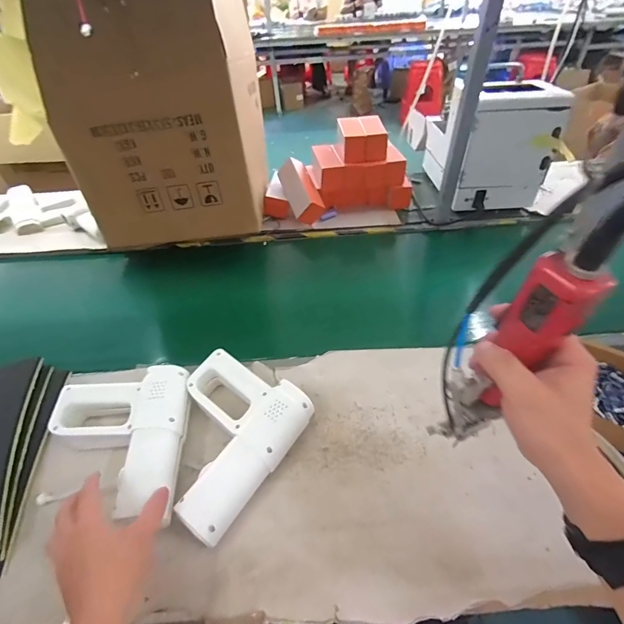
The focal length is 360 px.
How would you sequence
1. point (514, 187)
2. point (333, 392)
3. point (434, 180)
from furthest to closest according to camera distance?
point (434, 180)
point (514, 187)
point (333, 392)

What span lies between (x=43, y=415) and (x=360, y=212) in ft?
2.77

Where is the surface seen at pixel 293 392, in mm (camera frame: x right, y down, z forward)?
(-26, 113, 504)

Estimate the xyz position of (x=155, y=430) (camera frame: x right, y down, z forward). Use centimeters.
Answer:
(-20.9, 15.8, 47.9)

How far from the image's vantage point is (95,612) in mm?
314

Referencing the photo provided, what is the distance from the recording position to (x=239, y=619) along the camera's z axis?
387 millimetres

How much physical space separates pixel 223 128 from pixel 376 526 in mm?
739

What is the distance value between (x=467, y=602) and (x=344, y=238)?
74.5 centimetres

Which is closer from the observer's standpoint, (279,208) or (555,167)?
(279,208)

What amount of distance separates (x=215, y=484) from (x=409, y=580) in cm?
24.5

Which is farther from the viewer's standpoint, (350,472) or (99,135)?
(99,135)

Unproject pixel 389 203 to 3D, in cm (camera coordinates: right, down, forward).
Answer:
(22.3, -31.3, 103.1)

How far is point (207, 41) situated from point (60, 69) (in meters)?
0.26

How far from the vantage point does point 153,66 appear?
65.1 centimetres

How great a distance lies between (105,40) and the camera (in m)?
0.62

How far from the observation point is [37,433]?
53.3 centimetres

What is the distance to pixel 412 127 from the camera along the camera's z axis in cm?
127.5

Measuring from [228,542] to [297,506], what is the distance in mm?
89

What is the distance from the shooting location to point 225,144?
0.74m

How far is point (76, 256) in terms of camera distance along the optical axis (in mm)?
943

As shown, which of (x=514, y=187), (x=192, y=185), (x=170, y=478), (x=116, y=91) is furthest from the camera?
(x=514, y=187)

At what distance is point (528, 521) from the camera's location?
43.7 centimetres

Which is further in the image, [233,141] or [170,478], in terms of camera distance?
[233,141]
